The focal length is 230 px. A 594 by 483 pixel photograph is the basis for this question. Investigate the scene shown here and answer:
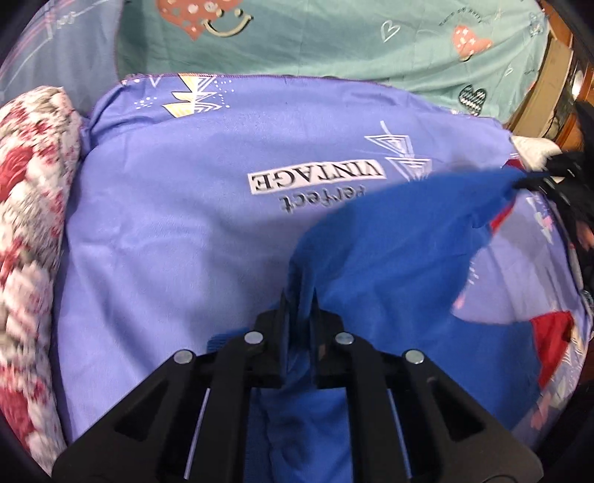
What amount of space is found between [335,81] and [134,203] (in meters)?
0.40

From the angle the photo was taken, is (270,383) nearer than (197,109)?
Yes

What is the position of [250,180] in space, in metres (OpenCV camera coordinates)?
(-0.052, -0.064, 0.248)

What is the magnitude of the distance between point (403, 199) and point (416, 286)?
0.281 ft

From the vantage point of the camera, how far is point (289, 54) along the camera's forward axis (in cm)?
31.8

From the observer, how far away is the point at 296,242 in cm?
22.7

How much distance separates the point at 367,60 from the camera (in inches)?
13.31

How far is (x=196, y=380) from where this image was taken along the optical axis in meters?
0.06

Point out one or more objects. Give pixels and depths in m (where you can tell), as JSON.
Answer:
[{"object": "rolled flowery blanket", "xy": [29, 222]}, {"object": "purple cover", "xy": [167, 222], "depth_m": 0.214}, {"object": "blue pants", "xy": [390, 237], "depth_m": 0.185}]

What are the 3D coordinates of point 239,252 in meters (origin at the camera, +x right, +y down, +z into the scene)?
(-0.055, 0.015, 0.216)

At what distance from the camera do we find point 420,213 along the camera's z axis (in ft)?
0.65

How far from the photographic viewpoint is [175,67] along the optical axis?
0.28 metres

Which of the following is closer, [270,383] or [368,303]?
[270,383]

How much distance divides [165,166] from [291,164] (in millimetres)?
156

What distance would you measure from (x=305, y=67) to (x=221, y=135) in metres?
0.23

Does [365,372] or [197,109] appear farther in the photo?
[197,109]

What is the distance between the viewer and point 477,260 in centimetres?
25.9

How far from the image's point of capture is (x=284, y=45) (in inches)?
11.73
